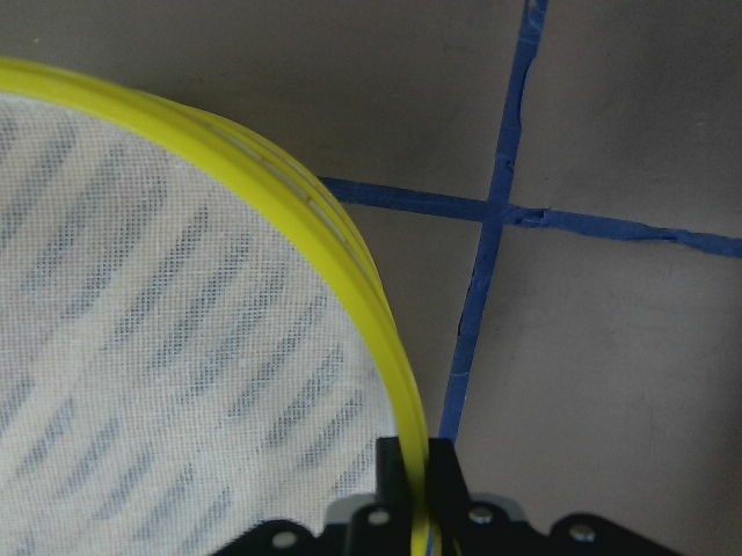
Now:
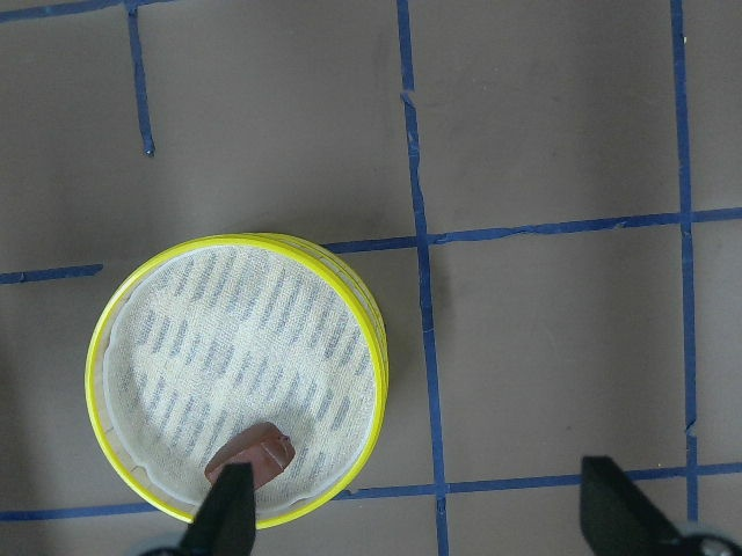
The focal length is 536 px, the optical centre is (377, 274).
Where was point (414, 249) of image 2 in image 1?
[476, 226]
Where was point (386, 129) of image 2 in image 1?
out of view
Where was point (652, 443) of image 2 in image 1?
out of view
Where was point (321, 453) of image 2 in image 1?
out of view
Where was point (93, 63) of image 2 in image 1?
out of view
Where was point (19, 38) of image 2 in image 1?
out of view
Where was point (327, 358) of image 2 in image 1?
[273, 447]
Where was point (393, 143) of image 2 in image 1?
[496, 0]
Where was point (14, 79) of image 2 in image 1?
out of view
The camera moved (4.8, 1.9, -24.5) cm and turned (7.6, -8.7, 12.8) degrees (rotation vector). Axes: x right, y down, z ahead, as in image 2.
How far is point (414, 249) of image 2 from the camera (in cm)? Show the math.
Match in image 1: (476, 226)
Lens distortion: small
With the camera's turn undone = (476, 226) rotated by (-7.6, 8.7, -12.8) degrees = (556, 266)
Shift in x = 556 - 414 = 142 px
Pixels from centre = 556 - 377 = 179 px
Depth = (focal length · move right - pixels from centre · move ahead) / shift = (536 · 4.8 - 179 · (-24.5)) / 142 = (2572.8 - (-4385.5)) / 142 = 6958.3 / 142 = 49.0 cm
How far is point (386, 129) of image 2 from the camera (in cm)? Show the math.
Match in image 1: out of view, so can't triangulate
Estimated depth ≈ 47.8 cm
